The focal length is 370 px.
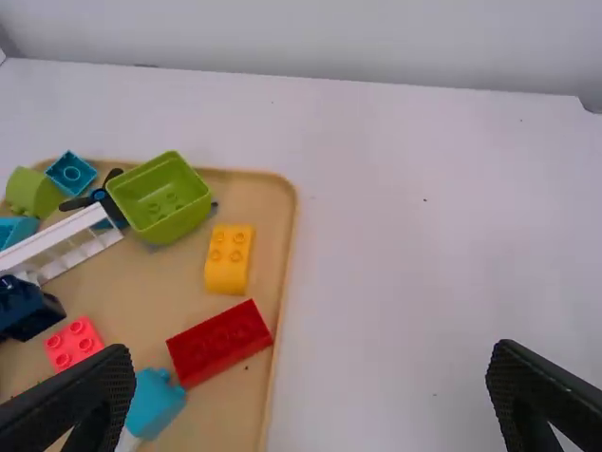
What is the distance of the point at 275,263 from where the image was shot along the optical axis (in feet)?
1.02

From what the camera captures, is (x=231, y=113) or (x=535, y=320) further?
(x=231, y=113)

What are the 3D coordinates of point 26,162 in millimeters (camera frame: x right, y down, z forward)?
(-284, -65, 386)

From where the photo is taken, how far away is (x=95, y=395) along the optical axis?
79 mm

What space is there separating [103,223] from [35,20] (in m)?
0.35

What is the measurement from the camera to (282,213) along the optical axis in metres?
0.34

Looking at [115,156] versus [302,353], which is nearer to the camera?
[302,353]

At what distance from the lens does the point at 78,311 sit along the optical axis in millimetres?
289

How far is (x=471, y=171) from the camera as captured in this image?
1.211 ft

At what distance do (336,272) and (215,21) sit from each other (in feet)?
1.12

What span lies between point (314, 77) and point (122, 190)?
0.968 feet

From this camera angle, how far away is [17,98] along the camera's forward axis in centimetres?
44.8

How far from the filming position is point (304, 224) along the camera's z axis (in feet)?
1.10

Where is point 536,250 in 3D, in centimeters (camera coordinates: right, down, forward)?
(20.4, 2.1, 31.5)

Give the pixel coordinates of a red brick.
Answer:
(220, 343)

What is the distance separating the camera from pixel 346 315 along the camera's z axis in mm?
286

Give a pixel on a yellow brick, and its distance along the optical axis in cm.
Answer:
(230, 257), 28.9 cm

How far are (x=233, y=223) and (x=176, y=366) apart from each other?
0.13m

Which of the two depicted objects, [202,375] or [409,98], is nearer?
[202,375]
